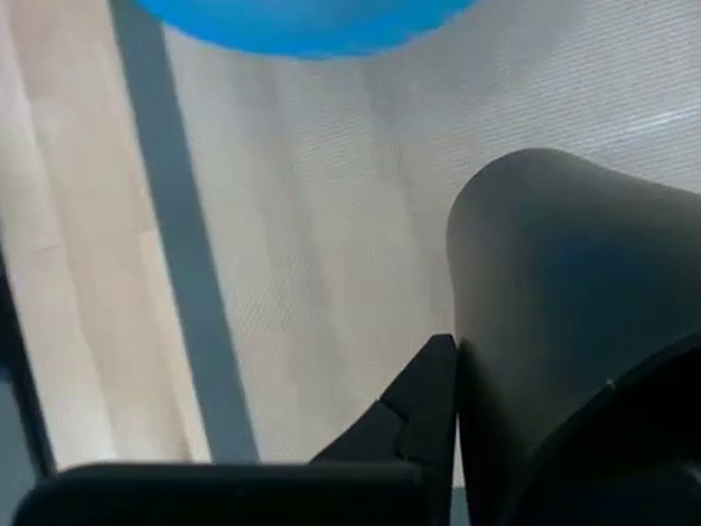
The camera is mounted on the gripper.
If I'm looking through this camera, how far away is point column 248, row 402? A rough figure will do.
~25 cm
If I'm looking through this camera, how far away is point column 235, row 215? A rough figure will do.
~24 cm
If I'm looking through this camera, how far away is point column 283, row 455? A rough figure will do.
~25 cm
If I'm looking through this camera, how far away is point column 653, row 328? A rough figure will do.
~6 cm
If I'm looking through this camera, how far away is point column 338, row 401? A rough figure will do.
~23 cm
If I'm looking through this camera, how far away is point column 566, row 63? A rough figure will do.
~18 cm
